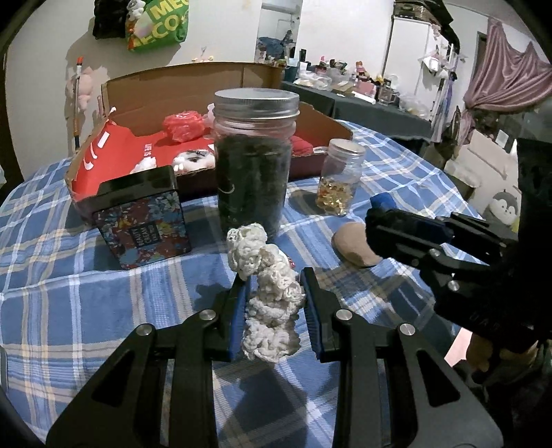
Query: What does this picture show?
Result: A cluttered room with jars, a patterned container and an open tray on a cloth-covered table, with black gripper parts in the foreground.
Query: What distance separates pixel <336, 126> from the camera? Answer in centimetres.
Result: 28.7
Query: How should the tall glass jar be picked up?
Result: Grip it firmly around its body and keep it upright
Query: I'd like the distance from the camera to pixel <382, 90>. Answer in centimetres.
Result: 114.6
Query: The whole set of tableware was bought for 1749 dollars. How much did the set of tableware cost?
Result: 1749 dollars
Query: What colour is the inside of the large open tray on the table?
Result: Red
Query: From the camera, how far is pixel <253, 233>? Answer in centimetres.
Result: 10.9
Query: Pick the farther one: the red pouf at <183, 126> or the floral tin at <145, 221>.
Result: red pouf
